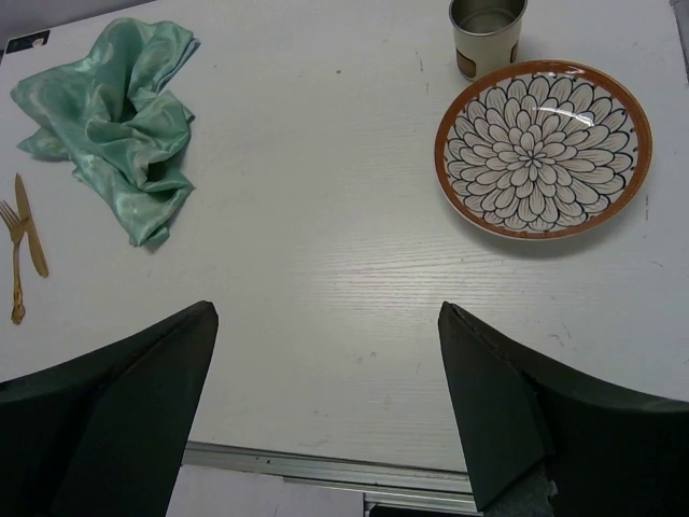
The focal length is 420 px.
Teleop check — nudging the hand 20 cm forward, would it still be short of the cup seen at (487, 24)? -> Yep
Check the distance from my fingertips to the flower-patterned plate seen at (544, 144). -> Straight-line range from the fingertips to the flower-patterned plate seen at (544, 144): 40.4 cm.
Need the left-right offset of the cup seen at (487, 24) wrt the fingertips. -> The left/right displacement of the cup seen at (487, 24) relative to the tool tip is 16.0 cm to the right.
